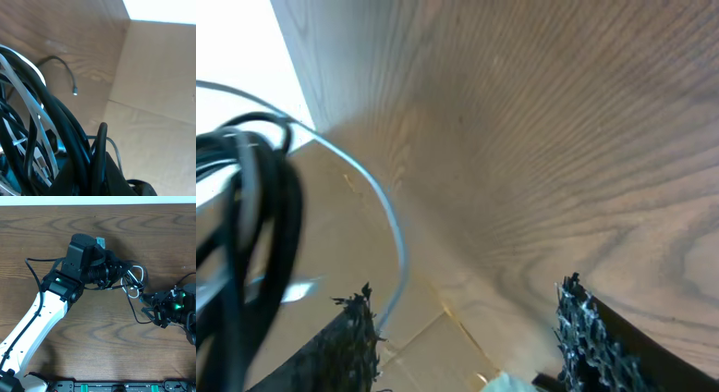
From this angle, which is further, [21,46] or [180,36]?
[180,36]

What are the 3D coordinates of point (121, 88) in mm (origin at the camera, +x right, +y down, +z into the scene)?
(118, -48, 899)

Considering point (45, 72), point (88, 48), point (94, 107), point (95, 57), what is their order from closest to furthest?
point (45, 72) < point (88, 48) < point (95, 57) < point (94, 107)

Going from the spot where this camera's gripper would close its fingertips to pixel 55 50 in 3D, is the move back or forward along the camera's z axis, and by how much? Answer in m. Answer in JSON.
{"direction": "forward", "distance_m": 0.332}

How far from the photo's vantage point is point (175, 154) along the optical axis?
31.69 inches

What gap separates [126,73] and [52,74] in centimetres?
51.8

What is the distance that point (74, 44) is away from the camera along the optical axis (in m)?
0.495

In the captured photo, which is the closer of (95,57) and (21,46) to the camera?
(21,46)

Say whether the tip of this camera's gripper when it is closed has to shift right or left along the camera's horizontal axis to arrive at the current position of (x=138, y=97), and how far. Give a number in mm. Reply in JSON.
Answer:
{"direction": "right", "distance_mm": 201}

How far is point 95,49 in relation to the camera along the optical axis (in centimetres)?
63.0

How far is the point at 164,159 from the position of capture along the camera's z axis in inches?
32.36

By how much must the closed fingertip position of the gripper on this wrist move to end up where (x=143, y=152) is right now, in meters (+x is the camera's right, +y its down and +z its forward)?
(0.220, 0.226, 0.762)

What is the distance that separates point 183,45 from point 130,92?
0.315m

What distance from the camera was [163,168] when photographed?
2.697 ft

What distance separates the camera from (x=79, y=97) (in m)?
0.611

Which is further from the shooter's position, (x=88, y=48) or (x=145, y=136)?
(x=145, y=136)

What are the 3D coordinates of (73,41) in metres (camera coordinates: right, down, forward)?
(-0.069, -0.158, 0.488)

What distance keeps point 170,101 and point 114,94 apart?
0.263m

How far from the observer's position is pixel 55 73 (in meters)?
0.451

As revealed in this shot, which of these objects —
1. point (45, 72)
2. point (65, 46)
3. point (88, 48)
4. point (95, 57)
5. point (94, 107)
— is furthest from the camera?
point (94, 107)

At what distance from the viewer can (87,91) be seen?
2.180 feet

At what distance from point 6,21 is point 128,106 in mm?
690

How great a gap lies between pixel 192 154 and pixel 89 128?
1.520 feet

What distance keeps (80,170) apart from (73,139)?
0.013 meters

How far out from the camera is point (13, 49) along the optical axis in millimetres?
318

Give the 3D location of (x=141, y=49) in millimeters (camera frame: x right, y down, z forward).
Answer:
(209, -234, 867)

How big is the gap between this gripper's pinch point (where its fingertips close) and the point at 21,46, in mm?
307
